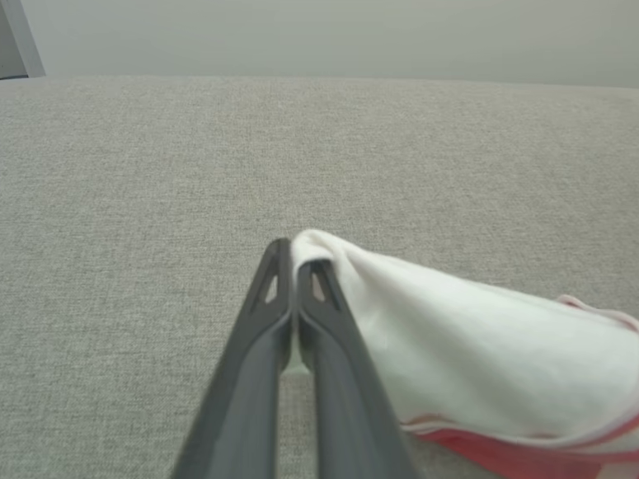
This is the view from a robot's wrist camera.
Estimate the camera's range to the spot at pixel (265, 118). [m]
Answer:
0.301 m
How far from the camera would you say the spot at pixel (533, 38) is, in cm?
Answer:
60.2 cm
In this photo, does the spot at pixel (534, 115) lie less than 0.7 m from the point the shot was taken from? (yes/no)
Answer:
yes
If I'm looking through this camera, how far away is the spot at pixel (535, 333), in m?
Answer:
0.103 m
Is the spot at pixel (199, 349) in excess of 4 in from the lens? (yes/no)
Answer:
yes
